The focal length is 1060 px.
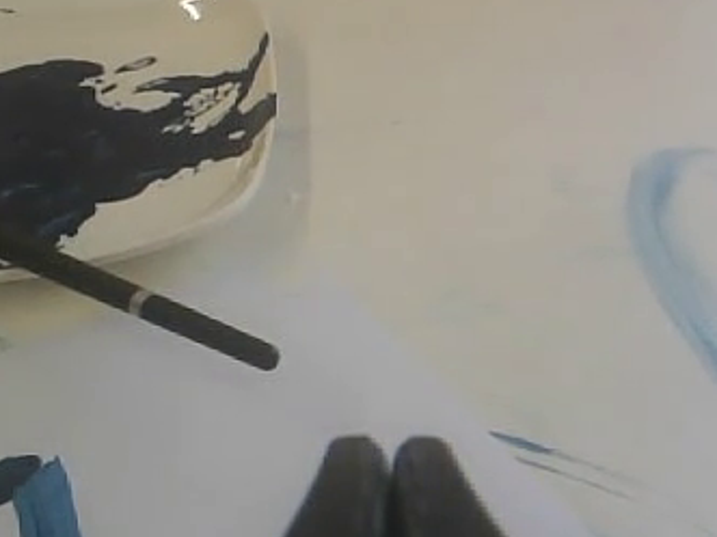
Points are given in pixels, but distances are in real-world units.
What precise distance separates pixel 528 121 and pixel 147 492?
0.254 m

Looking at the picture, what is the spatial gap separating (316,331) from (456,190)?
10.2 cm

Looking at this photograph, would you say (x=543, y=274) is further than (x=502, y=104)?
No

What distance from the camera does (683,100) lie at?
49.3 cm

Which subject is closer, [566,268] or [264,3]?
[566,268]

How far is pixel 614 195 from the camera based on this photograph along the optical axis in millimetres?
434

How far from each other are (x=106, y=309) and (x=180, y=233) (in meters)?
0.040

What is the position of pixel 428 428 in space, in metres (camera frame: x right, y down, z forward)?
(0.022, 0.050, 0.334)

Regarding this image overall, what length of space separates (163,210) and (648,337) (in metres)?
0.193

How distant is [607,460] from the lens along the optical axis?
321mm

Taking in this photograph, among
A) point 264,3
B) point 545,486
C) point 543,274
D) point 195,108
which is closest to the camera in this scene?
point 545,486

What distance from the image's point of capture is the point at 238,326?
1.229 ft

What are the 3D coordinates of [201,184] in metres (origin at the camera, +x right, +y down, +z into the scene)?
(-0.065, -0.035, 0.439)

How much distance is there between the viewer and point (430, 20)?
22.46 inches

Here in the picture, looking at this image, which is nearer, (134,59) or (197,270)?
(197,270)

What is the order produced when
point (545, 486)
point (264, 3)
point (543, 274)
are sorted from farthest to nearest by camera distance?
point (264, 3), point (543, 274), point (545, 486)

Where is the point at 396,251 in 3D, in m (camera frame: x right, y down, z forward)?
(0.015, -0.007, 0.408)

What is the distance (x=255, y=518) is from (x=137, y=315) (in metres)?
0.103

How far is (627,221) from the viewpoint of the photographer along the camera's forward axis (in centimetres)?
41.9

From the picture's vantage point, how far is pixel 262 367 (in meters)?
0.355

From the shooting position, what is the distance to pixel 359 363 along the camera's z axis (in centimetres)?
35.8

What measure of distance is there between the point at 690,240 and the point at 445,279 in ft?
0.318

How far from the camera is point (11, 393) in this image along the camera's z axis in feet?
1.156
